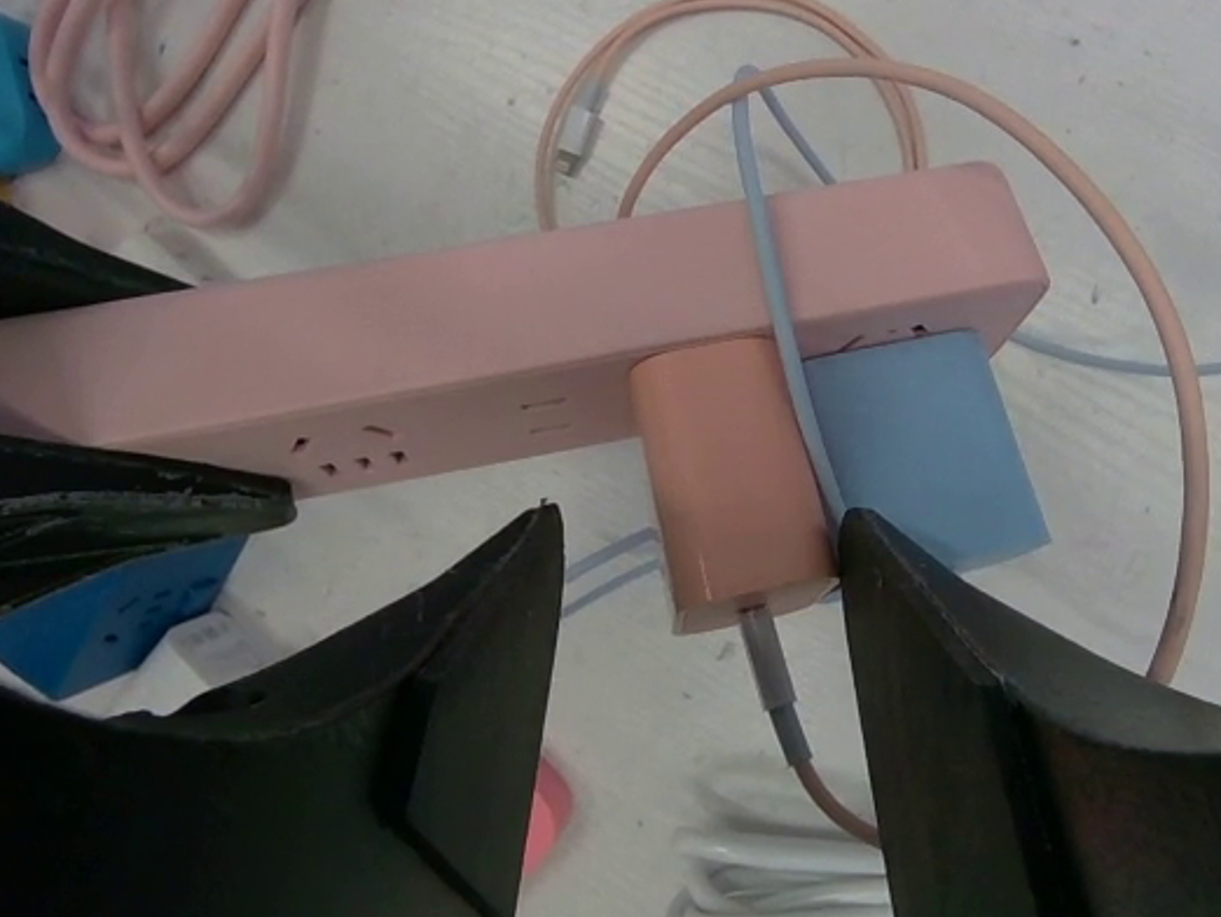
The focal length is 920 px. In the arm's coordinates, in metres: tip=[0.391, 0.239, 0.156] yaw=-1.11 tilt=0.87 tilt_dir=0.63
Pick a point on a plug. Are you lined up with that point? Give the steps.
Plug: at (735, 487)
Spot straight below the gripper: (700, 530)
Error right in the image: about 0.006 m
Error up in the image: about 0.007 m
Image right, in the arm's axes = (cos(yaw), sin(yaw)) = (cos(-1.11), sin(-1.11)) = (0.445, -0.896)
Image up, in the arm's axes = (-sin(yaw), cos(yaw)) = (0.896, 0.445)
Move = error right * image right + error up * image up = 0.006 * (0.445, -0.896) + 0.007 * (0.896, 0.445) = (0.009, -0.002) m
New position = tip + move = (0.391, 0.239) + (0.009, -0.002) = (0.400, 0.237) m
Distance to move = sqrt(0.009^2 + (-0.002)^2) = 0.009 m
Lined up (within 0.02 m)? 0.009 < 0.02, so yes
